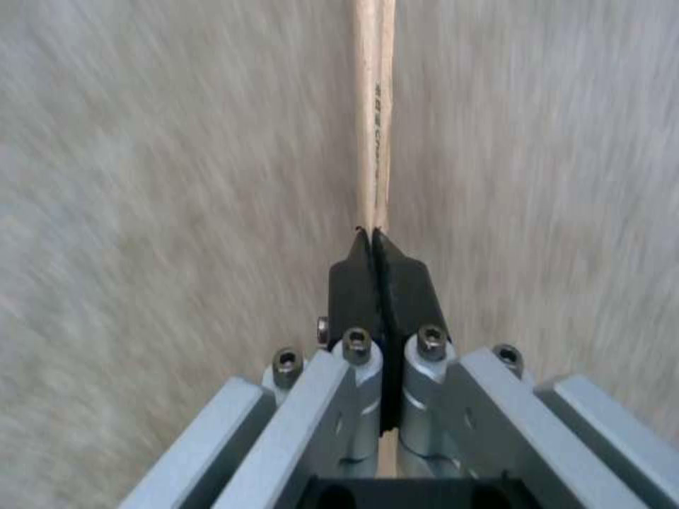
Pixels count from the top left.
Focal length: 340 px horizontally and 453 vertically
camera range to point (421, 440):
3.8 inches
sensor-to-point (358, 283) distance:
4.8 inches
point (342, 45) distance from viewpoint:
7.4 inches
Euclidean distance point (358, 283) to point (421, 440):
1.7 inches
